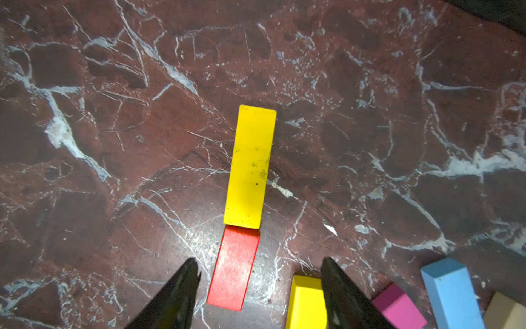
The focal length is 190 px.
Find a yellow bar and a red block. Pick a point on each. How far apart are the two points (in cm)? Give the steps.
Yellow bar: at (250, 166), depth ≈ 14.7 cm
Red block: at (233, 271), depth ≈ 14.9 cm
Offset across the image ≈ 7.9 cm
Depth offset = 14.9 - 14.7 = 0.2 cm
Straight-line distance = √(offset across the image² + depth offset²) = √(7.9² + 0.2²) = 7.9 cm
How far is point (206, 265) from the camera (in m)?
0.164
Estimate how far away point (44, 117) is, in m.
0.159
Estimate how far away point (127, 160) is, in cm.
16.1
